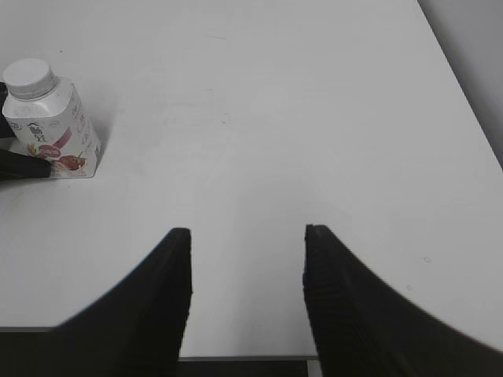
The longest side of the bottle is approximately 5 inches.
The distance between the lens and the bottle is 14 inches.
